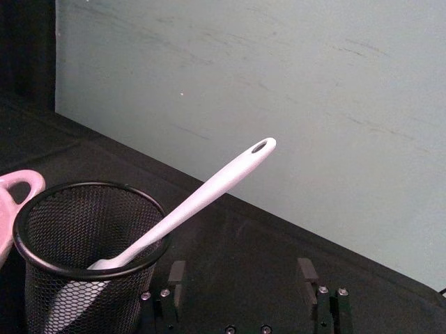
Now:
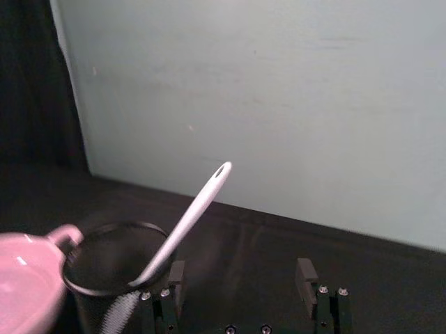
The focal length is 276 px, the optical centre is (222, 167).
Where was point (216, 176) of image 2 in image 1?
[253, 151]
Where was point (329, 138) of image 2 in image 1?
[321, 144]
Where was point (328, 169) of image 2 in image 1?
[311, 175]
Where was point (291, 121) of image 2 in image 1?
[290, 116]
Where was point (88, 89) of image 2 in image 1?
[74, 17]
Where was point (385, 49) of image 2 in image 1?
[403, 70]
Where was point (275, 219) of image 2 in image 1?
[261, 214]
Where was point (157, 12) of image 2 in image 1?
out of view
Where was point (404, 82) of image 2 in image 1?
[410, 109]
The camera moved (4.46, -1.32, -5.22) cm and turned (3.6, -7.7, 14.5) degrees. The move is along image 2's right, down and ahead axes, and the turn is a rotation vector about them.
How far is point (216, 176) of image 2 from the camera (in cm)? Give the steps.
Match in image 1: (253, 151)
Lens distortion: small
Corrected for the turn = (253, 151) rotated by (-3.6, 7.7, -14.5) degrees = (288, 156)
Parallax in x = 288 - 216 = 72 px
Pixels from centre = 288 - 222 = 66 px
Depth = (focal length × move right - pixels from centre × move ahead) / parallax = (276 × 4.46 - 66 × (-5.22)) / 72 = (1230.96 - (-344.52)) / 72 = 1575.48 / 72 = 21.9 cm
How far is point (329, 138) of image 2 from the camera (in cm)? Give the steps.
Match in image 1: (321, 144)
Lens distortion: small
Corrected for the turn = (321, 144) rotated by (-3.6, 7.7, -14.5) degrees = (357, 130)
Parallax in x = 357 - 329 = 28 px
Pixels from centre = 357 - 222 = 135 px
Depth = (focal length × move right - pixels from centre × move ahead) / parallax = (276 × 4.46 - 135 × (-5.22)) / 28 = (1230.96 - (-704.7)) / 28 = 1935.66 / 28 = 69.1 cm
